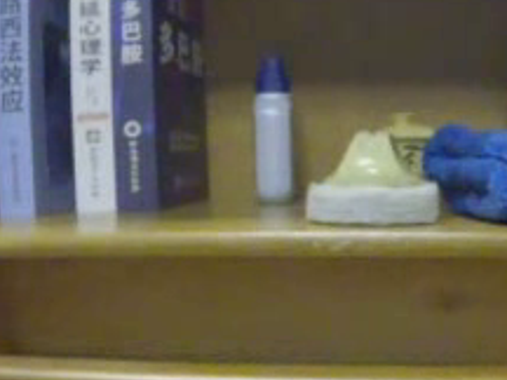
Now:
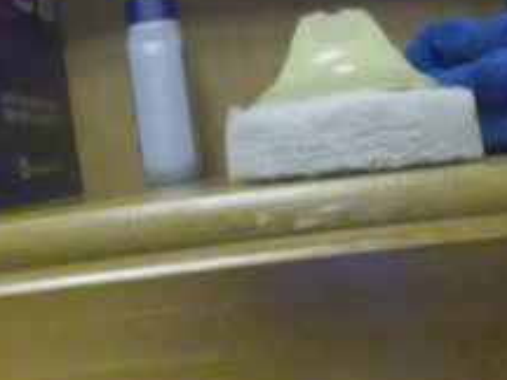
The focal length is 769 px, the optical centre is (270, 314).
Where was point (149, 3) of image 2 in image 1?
[271, 79]
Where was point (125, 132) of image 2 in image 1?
[245, 165]
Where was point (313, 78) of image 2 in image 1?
[354, 174]
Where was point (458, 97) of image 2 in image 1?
[427, 190]
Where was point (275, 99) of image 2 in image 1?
[332, 183]
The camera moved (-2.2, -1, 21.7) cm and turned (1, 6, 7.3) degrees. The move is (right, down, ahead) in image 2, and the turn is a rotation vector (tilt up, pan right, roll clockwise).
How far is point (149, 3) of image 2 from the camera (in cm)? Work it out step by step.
Same point in image 1: (271, 79)
Lens distortion: too large to triangulate
Estimated depth ≈ 39.0 cm
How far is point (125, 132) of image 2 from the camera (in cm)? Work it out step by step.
Same point in image 1: (245, 165)
Lens distortion: too large to triangulate
Estimated depth ≈ 48.6 cm
